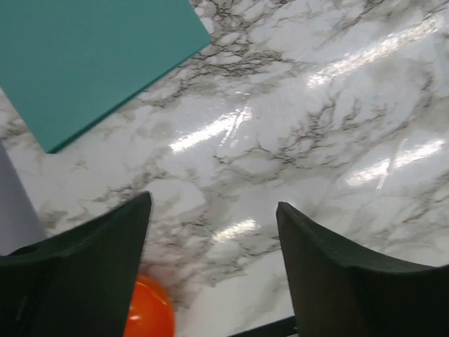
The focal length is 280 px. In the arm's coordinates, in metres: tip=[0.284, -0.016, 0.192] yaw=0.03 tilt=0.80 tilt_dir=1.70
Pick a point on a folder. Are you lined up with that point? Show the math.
Folder: pixel (98, 60)
Where the gripper would land if lowered vertically: (236, 176)
Error right in the image ≈ -0.159 m
Error up in the image ≈ 0.137 m
Image right, in the arm's axes = (cos(yaw), sin(yaw)) = (cos(0.03), sin(0.03)) = (1.000, 0.030)
Image up, in the arm's axes = (-sin(yaw), cos(yaw)) = (-0.030, 1.000)
Move = error right × image right + error up × image up = -0.159 × (1.000, 0.030) + 0.137 × (-0.030, 1.000) = (-0.163, 0.132) m
Goal = tip + move = (0.284, -0.016) + (-0.163, 0.132) = (0.121, 0.116) m
Length of the move = √((-0.163)² + 0.132²) = 0.210 m
Lined up (within 0.02 m)? 0.210 ≥ 0.02, so no
